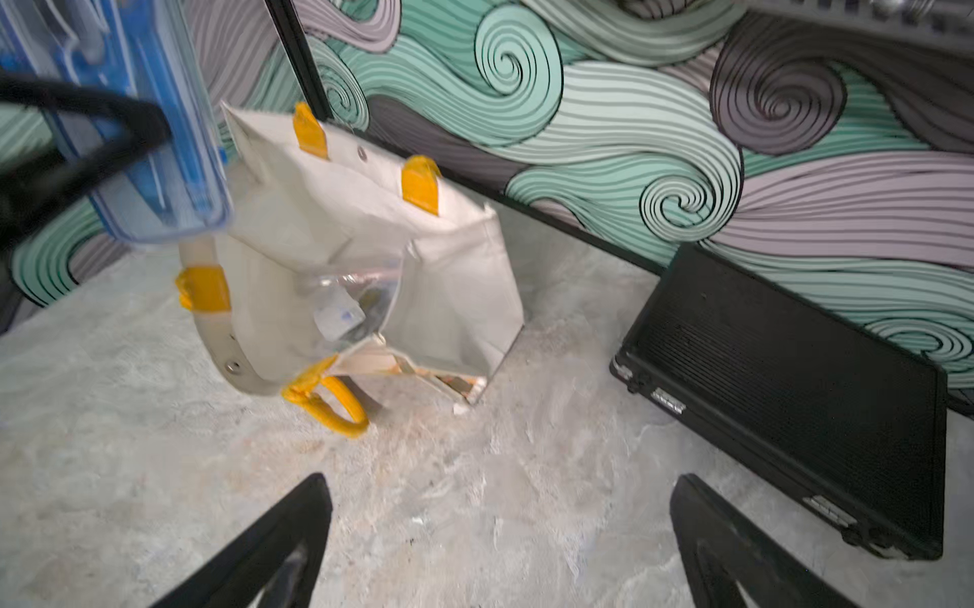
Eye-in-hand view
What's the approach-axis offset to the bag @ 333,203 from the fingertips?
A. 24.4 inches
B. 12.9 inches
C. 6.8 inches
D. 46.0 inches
B

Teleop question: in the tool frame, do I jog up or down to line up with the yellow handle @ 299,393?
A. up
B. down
B

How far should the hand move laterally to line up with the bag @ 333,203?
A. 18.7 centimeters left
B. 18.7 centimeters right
A

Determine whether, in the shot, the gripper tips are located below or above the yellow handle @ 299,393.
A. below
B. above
A

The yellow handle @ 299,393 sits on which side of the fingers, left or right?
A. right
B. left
B

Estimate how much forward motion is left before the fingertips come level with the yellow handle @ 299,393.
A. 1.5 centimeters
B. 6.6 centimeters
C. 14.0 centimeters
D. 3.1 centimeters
C

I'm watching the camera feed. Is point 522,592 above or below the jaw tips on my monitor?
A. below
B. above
A

